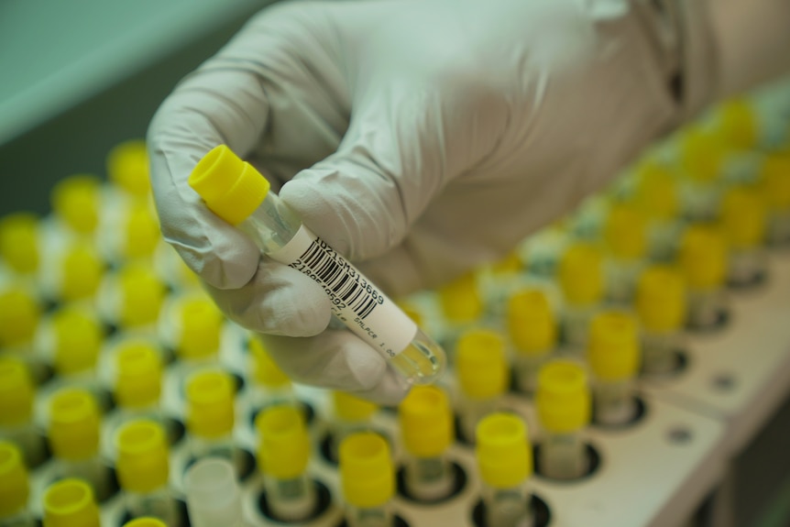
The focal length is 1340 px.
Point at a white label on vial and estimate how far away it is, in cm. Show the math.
Pixel: (349, 293)
Endpoints: (290, 240), (408, 345)
Size in pixels = √((408 - 290)² + (345 - 240)²) = 158 px
True size ≈ 3.8 cm
Distance = focal length · true size / size in pixels = 1340 · 3.8 / 158 = 32.2 cm
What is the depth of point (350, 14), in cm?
38.6
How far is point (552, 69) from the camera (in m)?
0.38
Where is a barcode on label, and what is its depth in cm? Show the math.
Pixel: (340, 280)
Endpoints: (307, 248), (372, 310)
Size in pixels = √((372 - 307)² + (310 - 248)²) = 90 px
True size ≈ 2.1 cm
Distance = focal length · true size / size in pixels = 1340 · 2.1 / 90 = 31.3 cm
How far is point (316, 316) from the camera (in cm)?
31.8
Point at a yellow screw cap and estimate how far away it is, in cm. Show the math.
Pixel: (228, 184)
Endpoints: (201, 159), (254, 209)
Size in pixels = √((254 - 201)² + (209 - 159)²) = 73 px
True size ≈ 1.6 cm
Distance = focal length · true size / size in pixels = 1340 · 1.6 / 73 = 29.4 cm
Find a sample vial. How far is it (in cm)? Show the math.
Pixel: (315, 262)
Endpoints: (202, 159), (438, 376)
Size in pixels = √((438 - 202)² + (376 - 159)²) = 321 px
True size ≈ 7.6 cm
Distance = focal length · true size / size in pixels = 1340 · 7.6 / 321 = 31.7 cm
